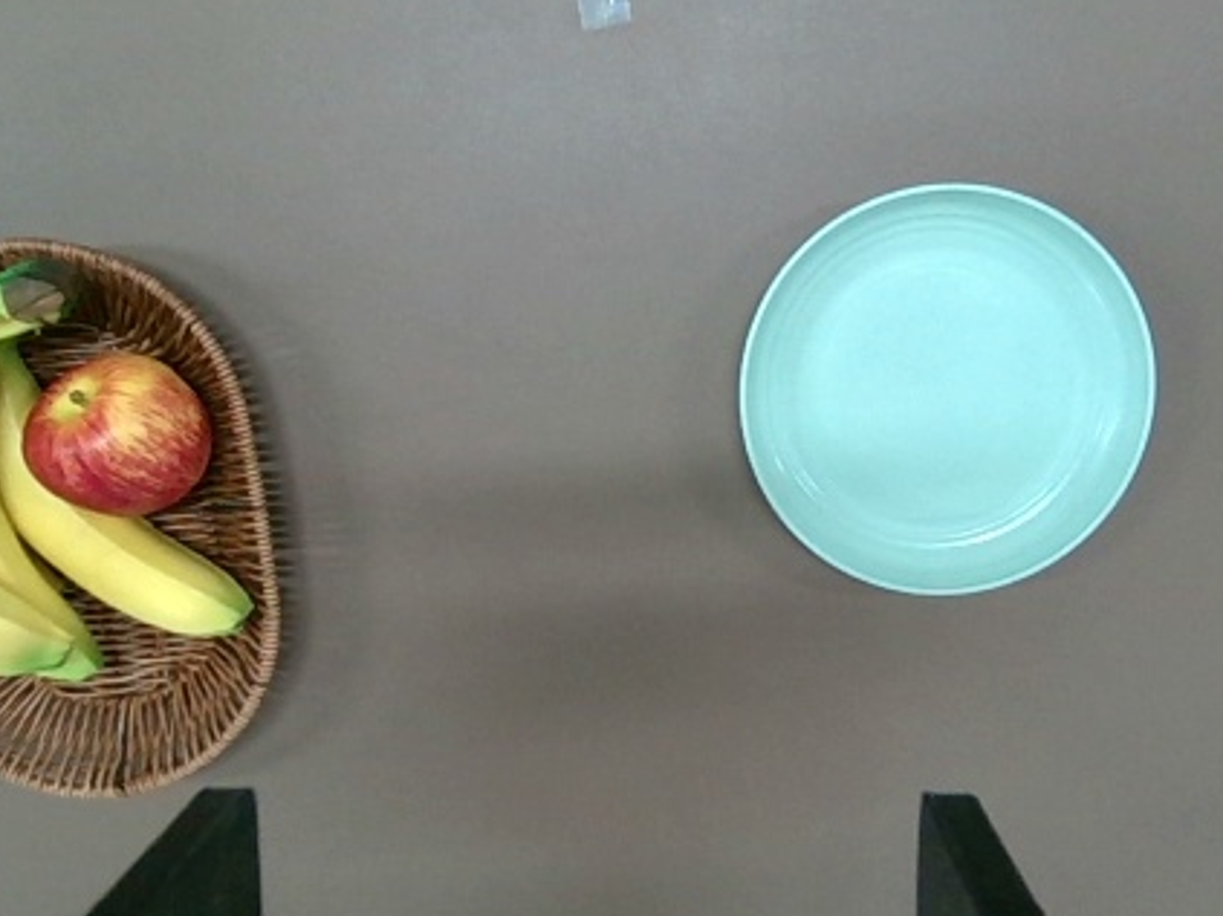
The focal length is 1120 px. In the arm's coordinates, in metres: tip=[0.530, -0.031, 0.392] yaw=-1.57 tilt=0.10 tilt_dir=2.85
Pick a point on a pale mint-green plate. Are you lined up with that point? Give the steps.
Pale mint-green plate: at (946, 353)
Where the gripper would land: (664, 376)
Gap right in the picture ≈ 0.139 m
Gap up in the picture ≈ 0.009 m
Picture right, in the arm's axes = (cos(yaw), sin(yaw)) = (cos(-1.57), sin(-1.57)) = (0.001, -1.000)
Picture up, in the arm's axes = (-sin(yaw), cos(yaw)) = (1.000, 0.001)
Move = gap right × picture right + gap up × picture up = 0.139 × (0.001, -1.000) + 0.009 × (1.000, 0.001) = (0.009, -0.139) m
Goal = tip + move = (0.530, -0.031) + (0.009, -0.139) = (0.539, -0.170) m
Length of the move = √(0.009² + (-0.139)²) = 0.139 m
Lined up (within 0.02 m)? 0.139 ≥ 0.02, so no
